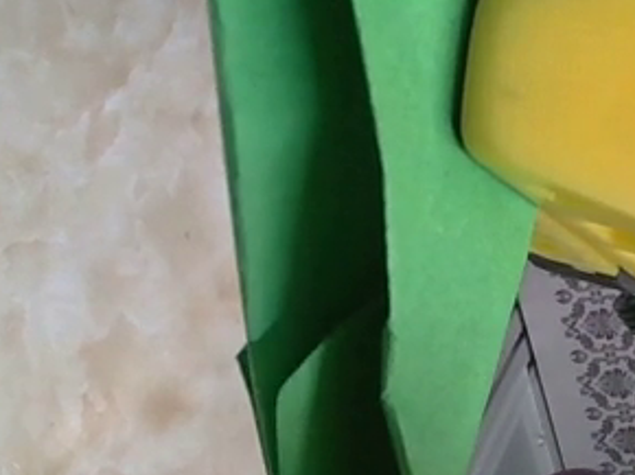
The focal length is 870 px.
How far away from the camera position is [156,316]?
1.236 ft

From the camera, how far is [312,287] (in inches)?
3.07

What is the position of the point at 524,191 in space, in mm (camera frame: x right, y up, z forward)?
(19, 4, 77)

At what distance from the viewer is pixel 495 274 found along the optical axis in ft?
0.260

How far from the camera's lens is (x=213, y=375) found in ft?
1.322

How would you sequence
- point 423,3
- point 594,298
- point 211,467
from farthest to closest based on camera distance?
point 594,298
point 211,467
point 423,3

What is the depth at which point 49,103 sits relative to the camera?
1.120ft

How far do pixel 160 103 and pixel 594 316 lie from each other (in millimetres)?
469

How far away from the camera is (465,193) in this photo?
0.075 meters

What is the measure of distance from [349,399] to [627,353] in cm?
69.8

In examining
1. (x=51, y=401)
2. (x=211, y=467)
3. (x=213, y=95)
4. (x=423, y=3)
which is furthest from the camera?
(x=213, y=95)

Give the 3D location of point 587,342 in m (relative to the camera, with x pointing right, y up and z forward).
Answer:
(0.235, -0.091, 0.736)

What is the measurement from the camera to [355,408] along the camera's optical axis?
82 millimetres

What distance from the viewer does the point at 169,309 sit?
384mm

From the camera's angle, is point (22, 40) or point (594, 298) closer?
point (22, 40)

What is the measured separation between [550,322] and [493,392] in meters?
0.107

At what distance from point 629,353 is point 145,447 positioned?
1.619 feet

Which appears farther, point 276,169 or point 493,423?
point 493,423

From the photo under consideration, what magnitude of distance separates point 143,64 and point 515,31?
0.337 metres

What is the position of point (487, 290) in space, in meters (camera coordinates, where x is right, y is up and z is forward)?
(0.016, -0.005, 0.079)

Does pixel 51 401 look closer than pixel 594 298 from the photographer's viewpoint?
Yes

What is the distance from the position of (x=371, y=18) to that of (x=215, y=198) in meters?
0.353

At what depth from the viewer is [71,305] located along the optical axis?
337 mm
